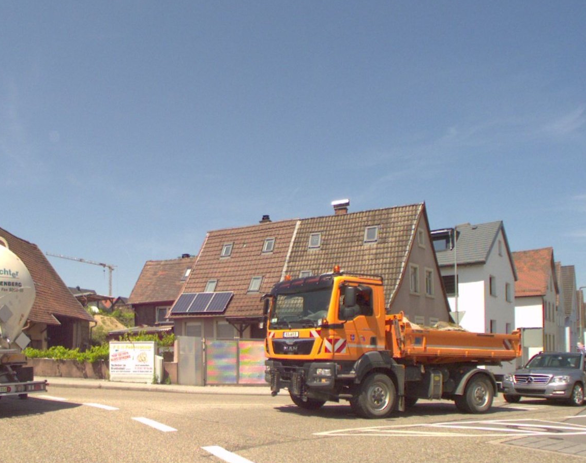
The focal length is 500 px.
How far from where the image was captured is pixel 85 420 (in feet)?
27.3

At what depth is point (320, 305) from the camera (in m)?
12.7

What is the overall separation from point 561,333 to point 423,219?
37.4 meters

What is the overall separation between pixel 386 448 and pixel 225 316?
1749 cm

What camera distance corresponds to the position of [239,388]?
59.3ft

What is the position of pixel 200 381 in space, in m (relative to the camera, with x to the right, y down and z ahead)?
(-3.45, 5.54, 18.54)

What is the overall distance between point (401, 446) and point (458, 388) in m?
5.61

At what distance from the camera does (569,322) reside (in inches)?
2648

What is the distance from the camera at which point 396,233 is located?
26.1 metres

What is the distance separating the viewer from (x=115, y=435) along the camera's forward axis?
7105 millimetres

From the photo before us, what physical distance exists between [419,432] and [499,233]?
29.1 meters

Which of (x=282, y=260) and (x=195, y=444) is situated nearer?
(x=195, y=444)

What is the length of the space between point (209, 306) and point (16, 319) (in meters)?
15.8

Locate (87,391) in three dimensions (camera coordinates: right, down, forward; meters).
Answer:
(-6.47, 4.90, 14.52)

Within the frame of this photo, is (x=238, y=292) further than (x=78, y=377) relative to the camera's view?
Yes

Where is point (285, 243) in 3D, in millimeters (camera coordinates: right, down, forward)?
(-571, 661, 27366)

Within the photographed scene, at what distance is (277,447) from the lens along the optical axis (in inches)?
266

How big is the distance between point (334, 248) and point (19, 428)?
20027 millimetres

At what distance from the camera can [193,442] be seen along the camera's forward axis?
22.3 feet

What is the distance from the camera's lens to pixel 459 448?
7679 millimetres

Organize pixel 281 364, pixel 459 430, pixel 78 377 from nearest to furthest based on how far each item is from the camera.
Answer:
1. pixel 459 430
2. pixel 281 364
3. pixel 78 377

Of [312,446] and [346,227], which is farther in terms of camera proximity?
[346,227]

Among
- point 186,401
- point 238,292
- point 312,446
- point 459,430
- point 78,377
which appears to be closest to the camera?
point 312,446
